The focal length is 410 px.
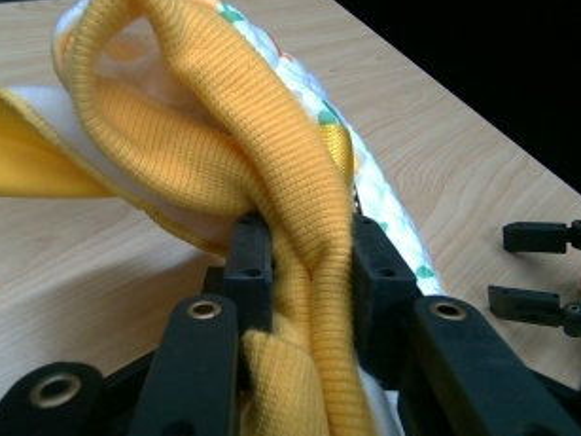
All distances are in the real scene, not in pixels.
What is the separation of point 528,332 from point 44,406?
30.9 centimetres

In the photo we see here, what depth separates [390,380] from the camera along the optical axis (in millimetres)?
81

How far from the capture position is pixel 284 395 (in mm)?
68

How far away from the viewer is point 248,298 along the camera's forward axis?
0.252 ft

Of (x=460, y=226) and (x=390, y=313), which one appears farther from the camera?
(x=460, y=226)

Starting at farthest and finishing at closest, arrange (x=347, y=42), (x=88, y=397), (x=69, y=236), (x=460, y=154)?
(x=347, y=42) > (x=460, y=154) > (x=69, y=236) > (x=88, y=397)

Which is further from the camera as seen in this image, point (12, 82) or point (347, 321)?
point (12, 82)

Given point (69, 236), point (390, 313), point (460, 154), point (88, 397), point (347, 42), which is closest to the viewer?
point (88, 397)

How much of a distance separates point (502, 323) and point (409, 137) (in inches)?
7.06

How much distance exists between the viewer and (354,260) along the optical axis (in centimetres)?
8.8

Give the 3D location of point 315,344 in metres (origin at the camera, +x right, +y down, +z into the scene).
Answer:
(0.005, 0.025, 0.082)

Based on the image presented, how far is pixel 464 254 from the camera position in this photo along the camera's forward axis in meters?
0.314

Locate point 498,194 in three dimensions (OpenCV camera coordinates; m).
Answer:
(0.182, -0.021, 0.374)

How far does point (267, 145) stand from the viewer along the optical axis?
0.292ft

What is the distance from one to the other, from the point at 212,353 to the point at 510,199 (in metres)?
0.376

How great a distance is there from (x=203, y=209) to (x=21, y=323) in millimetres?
147

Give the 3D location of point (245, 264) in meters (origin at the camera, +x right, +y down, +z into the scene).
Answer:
(-0.009, 0.009, 0.081)

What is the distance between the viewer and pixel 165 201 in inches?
4.27

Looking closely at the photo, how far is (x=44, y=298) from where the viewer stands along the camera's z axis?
0.653 feet

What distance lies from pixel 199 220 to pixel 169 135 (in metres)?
0.030

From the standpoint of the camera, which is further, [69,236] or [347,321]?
[69,236]

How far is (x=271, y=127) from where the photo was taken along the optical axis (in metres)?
0.090

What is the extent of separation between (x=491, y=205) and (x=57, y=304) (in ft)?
1.097
